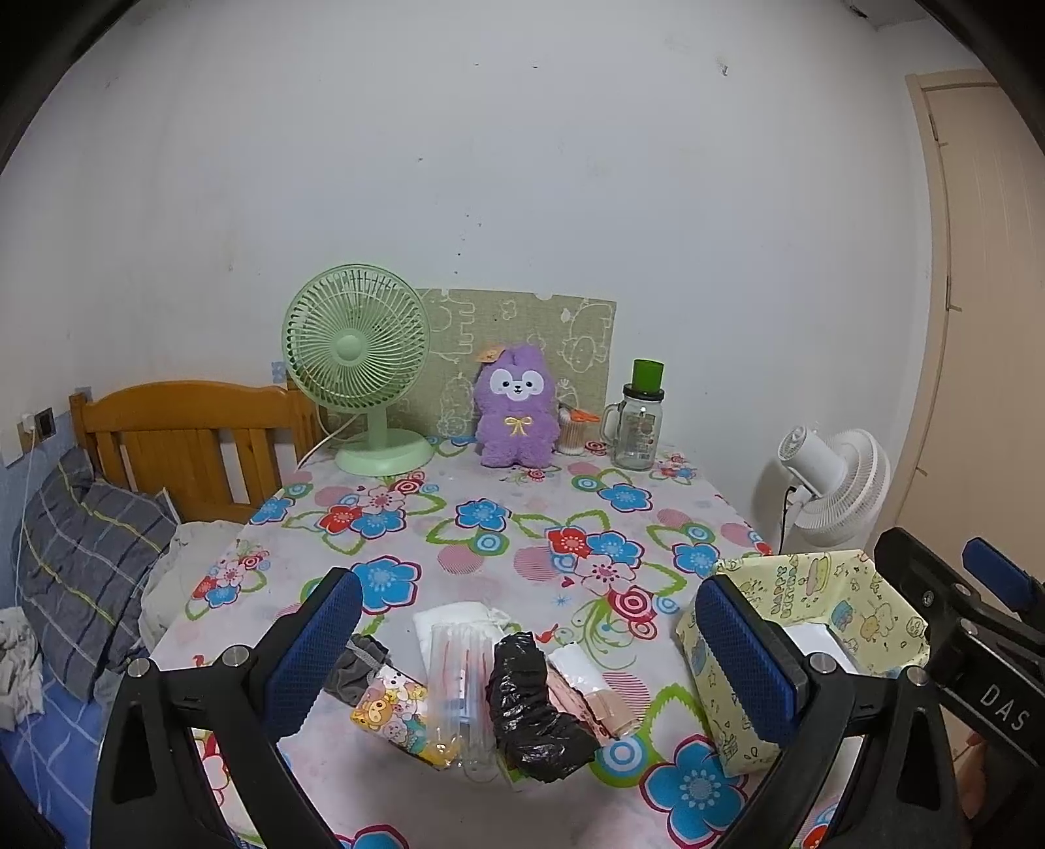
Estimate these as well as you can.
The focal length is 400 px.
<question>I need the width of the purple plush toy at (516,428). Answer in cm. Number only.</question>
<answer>13.2</answer>
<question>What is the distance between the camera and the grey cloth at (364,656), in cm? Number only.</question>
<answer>25.8</answer>
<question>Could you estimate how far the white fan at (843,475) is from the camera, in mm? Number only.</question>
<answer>672</answer>
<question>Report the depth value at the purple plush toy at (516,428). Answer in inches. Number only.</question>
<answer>25.5</answer>
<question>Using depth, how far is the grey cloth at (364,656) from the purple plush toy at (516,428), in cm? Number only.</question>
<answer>44.9</answer>
